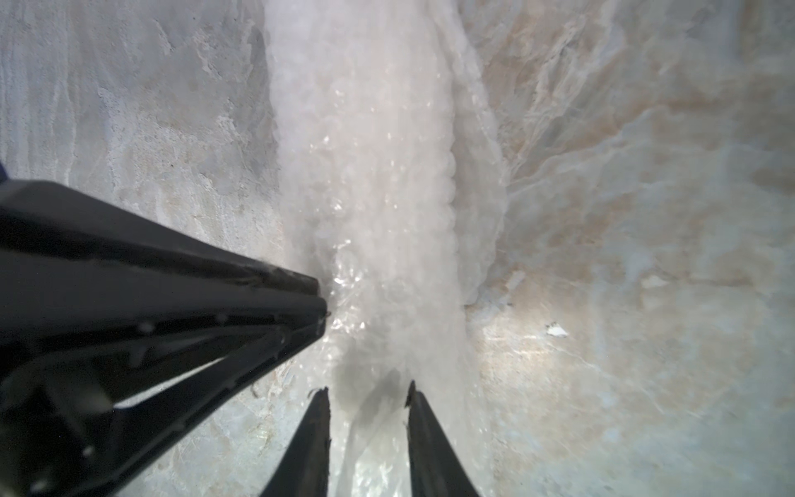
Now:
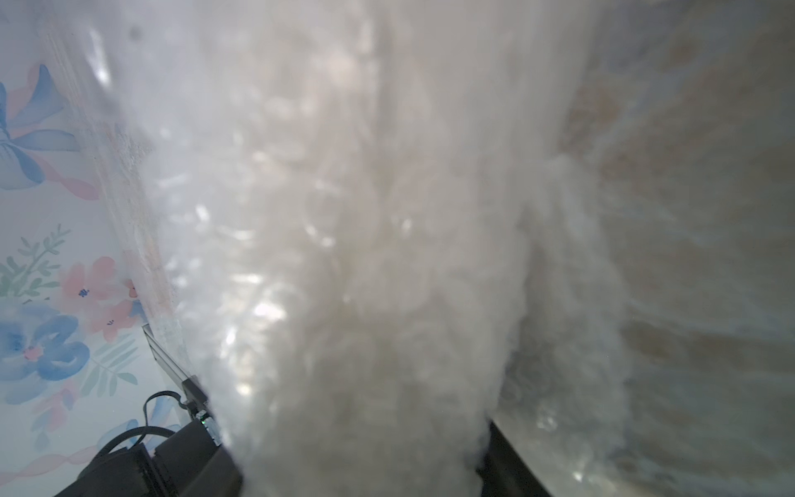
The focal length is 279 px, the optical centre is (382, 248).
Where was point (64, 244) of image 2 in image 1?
out of view
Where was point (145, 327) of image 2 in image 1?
out of view
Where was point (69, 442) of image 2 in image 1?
out of view
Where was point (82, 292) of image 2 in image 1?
out of view
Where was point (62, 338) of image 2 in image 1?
out of view
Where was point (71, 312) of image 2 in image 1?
out of view
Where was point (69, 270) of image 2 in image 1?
out of view
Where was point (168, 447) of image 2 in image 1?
out of view
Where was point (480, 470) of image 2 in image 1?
on the gripper
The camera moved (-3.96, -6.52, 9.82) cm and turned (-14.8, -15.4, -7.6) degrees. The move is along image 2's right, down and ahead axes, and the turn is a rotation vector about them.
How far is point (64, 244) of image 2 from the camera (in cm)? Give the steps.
In image 1: out of view, so can't triangulate
Depth ≈ 46.6 cm
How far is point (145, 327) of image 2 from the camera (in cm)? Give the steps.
In image 1: out of view, so can't triangulate
Depth ≈ 56.2 cm
